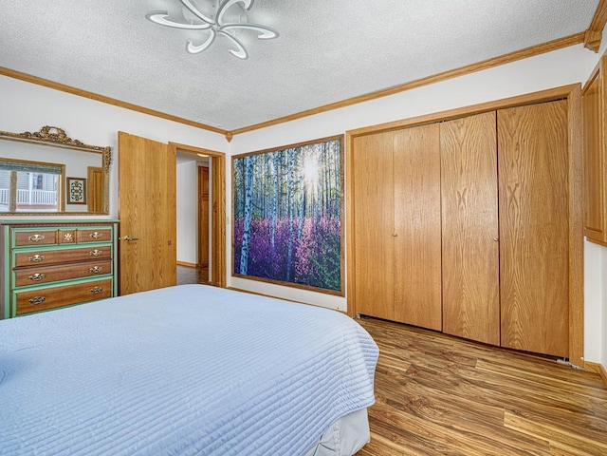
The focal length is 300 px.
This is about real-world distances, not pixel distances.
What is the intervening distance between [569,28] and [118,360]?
3448 millimetres

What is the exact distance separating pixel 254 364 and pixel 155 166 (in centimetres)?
336

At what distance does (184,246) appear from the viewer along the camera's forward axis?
23.7 feet

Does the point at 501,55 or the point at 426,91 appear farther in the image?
the point at 426,91

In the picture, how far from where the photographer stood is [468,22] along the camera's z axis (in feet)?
6.96

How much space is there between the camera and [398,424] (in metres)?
1.67

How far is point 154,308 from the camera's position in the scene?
162 cm

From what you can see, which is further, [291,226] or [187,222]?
[187,222]

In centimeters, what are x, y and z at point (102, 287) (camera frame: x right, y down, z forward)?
(-207, 61, 305)

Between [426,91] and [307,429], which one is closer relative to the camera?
[307,429]

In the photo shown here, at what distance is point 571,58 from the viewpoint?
7.65 feet

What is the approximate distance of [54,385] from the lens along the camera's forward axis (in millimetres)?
855

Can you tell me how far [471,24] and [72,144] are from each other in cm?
388

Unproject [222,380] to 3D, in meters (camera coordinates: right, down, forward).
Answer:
(-0.25, 0.46, 0.90)

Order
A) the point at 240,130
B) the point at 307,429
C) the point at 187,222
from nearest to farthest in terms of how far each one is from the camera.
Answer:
the point at 307,429 → the point at 240,130 → the point at 187,222

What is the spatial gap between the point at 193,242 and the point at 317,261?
4220 mm

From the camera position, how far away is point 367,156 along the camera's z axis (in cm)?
345

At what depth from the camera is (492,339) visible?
266 cm

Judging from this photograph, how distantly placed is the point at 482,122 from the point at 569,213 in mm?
1036

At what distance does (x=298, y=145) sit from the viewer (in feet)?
13.1

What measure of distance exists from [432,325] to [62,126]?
4383 millimetres

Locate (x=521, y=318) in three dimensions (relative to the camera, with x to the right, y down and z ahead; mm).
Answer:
(1861, 775, 2535)

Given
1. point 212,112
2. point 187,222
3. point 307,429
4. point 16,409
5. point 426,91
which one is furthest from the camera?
point 187,222
